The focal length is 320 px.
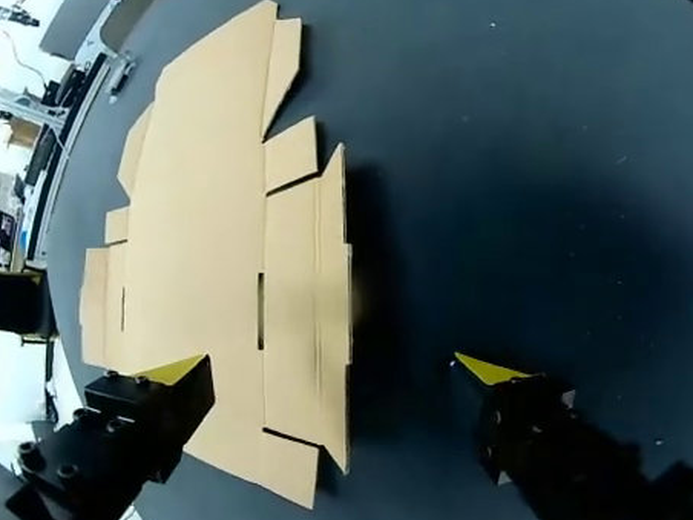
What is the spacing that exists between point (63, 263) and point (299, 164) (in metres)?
0.536

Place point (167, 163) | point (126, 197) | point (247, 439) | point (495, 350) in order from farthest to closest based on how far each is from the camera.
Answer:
point (126, 197)
point (167, 163)
point (247, 439)
point (495, 350)

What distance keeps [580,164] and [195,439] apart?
0.289 metres

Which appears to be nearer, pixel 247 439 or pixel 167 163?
pixel 247 439

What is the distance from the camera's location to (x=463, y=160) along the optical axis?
13.8cm

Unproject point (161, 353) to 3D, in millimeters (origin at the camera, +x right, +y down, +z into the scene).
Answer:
(-148, 77, 222)

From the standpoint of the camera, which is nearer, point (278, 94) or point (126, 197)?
point (278, 94)

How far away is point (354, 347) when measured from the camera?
5.91 inches

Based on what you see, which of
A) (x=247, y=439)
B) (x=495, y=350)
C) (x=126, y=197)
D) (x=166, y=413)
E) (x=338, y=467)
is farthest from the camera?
(x=126, y=197)

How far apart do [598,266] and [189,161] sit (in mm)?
285

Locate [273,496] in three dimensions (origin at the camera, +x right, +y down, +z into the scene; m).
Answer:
(-0.043, 0.148, 0.158)

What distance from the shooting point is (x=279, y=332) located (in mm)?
170

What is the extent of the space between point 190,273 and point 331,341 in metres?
0.129

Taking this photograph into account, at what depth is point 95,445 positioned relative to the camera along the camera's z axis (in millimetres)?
43

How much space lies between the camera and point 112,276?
28.6 centimetres

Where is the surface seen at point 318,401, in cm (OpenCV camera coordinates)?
(-1.4, 7.2, 15.3)

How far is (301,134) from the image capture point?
18.3 centimetres

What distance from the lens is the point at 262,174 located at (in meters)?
0.193

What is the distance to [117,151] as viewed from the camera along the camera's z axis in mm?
343

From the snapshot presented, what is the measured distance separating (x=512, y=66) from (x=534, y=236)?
0.091m

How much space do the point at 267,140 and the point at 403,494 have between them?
22.2 centimetres

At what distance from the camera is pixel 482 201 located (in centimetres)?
13.2
